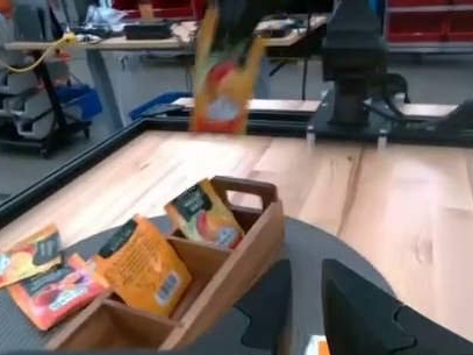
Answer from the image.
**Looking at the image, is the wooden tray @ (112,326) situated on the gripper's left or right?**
left

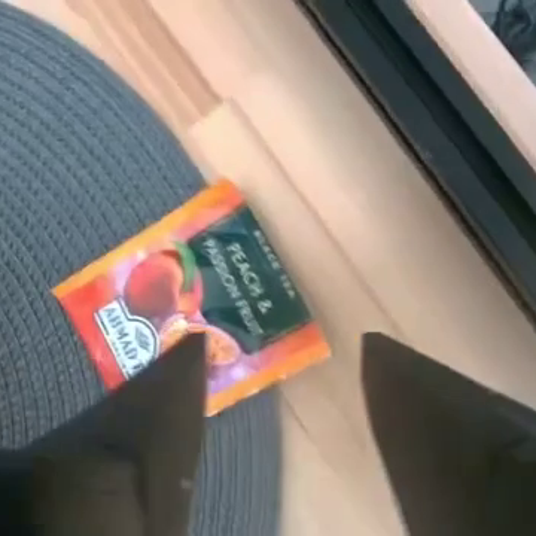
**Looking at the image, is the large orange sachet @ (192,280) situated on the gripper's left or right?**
left

